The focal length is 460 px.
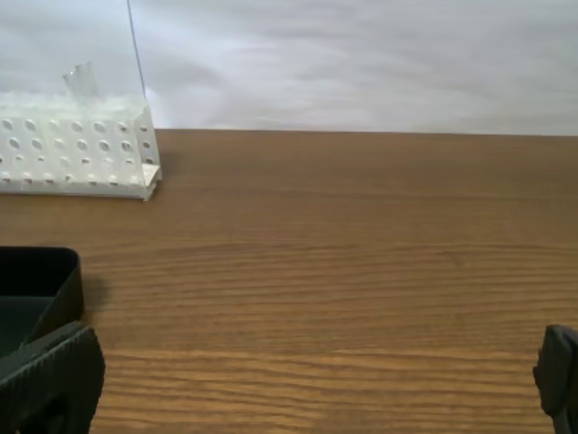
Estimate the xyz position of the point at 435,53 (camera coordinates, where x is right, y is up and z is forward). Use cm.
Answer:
(19.0, 21.2, 57.2)

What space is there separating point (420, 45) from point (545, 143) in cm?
22.5

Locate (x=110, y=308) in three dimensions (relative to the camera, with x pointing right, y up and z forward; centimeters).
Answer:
(-13.4, -6.9, 35.2)

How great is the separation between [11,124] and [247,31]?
283mm

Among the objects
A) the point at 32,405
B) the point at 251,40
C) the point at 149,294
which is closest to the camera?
the point at 32,405

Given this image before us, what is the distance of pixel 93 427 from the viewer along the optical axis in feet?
0.891

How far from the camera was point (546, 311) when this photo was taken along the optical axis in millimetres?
343

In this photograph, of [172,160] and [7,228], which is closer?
[7,228]

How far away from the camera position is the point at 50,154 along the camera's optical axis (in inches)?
18.23

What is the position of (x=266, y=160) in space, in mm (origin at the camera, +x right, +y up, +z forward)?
(-26, 70, 561)

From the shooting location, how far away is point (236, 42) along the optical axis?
575 mm

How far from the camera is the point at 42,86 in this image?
24.24 inches

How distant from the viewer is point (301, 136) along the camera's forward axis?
0.620m

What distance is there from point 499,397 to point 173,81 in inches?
20.54

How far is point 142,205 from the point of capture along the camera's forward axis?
477mm

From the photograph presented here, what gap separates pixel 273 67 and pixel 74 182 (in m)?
0.279

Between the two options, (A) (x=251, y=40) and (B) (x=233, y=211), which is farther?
(A) (x=251, y=40)

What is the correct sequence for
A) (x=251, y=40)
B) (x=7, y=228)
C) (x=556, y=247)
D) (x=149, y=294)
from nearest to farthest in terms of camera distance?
(x=149, y=294) < (x=556, y=247) < (x=7, y=228) < (x=251, y=40)

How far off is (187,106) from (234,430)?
46.2 centimetres

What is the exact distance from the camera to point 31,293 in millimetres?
355

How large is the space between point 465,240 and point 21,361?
0.400 meters

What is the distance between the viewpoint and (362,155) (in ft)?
1.876

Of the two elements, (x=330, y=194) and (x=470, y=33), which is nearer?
(x=330, y=194)
